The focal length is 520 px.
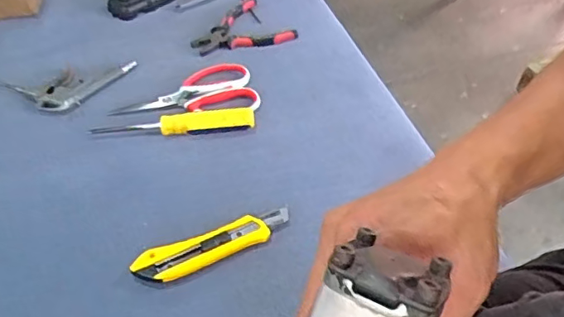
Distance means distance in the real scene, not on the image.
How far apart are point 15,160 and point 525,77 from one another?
66.76 inches

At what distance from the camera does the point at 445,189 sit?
10.37 inches

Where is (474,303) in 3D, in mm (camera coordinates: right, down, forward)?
(88, 66, 240)

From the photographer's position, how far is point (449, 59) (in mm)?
2043

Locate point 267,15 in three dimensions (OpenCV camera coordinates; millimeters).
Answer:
(-23, -233, 853)

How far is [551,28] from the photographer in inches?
84.80

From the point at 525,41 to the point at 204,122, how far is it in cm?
179.9

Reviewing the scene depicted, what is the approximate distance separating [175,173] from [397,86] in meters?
1.46

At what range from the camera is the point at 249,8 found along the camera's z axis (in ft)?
2.75

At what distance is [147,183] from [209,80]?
0.594 feet

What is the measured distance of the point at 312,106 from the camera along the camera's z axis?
0.71m

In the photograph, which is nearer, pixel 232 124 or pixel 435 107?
pixel 232 124

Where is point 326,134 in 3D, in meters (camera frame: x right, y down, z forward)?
(0.057, -0.031, 0.675)

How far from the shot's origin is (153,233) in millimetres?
541

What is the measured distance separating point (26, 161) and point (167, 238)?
20.9 cm

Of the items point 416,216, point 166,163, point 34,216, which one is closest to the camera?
point 416,216

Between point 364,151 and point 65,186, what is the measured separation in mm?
358

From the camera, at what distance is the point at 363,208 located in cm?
25.7

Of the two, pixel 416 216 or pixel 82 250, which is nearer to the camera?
pixel 416 216

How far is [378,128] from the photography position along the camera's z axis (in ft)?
2.25

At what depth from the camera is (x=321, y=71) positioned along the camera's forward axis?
0.77 metres

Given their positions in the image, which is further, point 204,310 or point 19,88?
point 19,88

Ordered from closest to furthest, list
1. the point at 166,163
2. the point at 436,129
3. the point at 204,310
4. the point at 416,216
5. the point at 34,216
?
the point at 416,216 < the point at 204,310 < the point at 34,216 < the point at 166,163 < the point at 436,129
